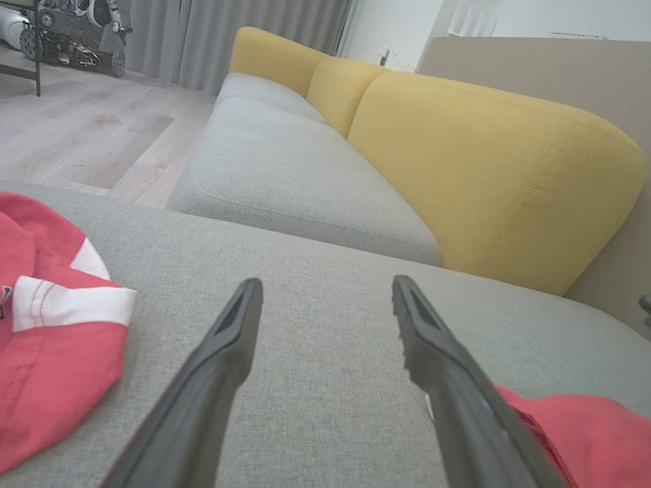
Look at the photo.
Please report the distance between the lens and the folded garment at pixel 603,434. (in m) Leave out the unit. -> 0.21
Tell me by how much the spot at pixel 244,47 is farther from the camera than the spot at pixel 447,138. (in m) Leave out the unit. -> 1.67
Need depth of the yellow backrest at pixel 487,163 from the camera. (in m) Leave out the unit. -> 0.72
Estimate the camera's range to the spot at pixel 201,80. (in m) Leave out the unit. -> 3.25
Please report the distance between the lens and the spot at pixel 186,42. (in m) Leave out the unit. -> 3.08
